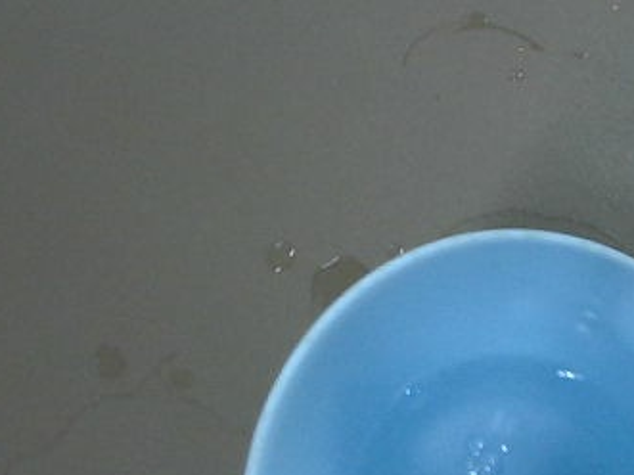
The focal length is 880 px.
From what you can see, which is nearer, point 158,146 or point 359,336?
point 359,336

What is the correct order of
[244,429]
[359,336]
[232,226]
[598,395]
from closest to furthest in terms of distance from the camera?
1. [359,336]
2. [598,395]
3. [244,429]
4. [232,226]

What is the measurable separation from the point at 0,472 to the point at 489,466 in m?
0.118

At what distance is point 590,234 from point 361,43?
8.7cm

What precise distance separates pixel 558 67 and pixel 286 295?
9.8cm

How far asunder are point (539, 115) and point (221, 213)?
9.0cm

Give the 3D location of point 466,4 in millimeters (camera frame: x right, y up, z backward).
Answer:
(44, 69, -253)

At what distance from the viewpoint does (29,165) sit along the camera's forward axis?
0.258 meters

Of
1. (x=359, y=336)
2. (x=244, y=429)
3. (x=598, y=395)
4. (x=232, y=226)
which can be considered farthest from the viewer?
(x=232, y=226)

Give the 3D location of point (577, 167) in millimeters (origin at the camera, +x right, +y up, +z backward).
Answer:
(69, 18, -229)

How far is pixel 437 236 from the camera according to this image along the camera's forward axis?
0.229m

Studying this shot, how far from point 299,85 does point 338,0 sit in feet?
0.101

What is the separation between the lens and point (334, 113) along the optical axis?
0.247 meters

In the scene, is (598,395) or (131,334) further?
(131,334)

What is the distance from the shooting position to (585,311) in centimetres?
15.1

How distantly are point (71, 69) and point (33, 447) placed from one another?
0.108 meters

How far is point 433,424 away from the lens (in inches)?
7.53

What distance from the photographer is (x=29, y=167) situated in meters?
0.258

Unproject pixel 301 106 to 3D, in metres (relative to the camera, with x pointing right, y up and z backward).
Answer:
(-0.004, 0.037, -0.250)

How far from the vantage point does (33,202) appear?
0.253m

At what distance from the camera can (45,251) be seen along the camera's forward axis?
247mm

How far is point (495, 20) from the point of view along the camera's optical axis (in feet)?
0.818

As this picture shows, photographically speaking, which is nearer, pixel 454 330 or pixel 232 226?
pixel 454 330
